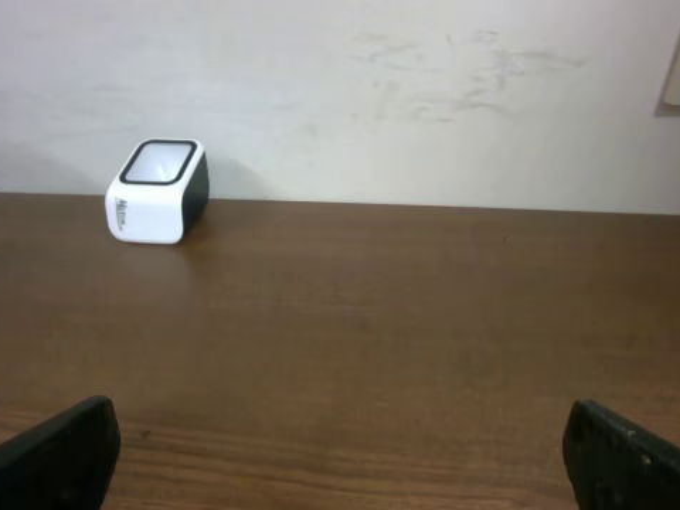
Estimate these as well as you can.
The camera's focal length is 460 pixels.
### Estimate the distance that separates the spot at column 40, row 115 and the spot at column 445, row 111. In cm, please.
approximately 53.9 cm

### Estimate the distance that separates the spot at column 119, row 308 and the spot at column 95, row 482. In cm, please.
approximately 36.7 cm

### Estimate the distance that separates the spot at column 295, row 157 and the spot at column 624, row 191. In cm, please.
approximately 43.9 cm

### please estimate depth for the spot at column 445, row 111
In cm, please.
approximately 57.3 cm

### Who is nearer to the camera, the spot at column 624, row 191 or the spot at column 119, row 308?
the spot at column 119, row 308

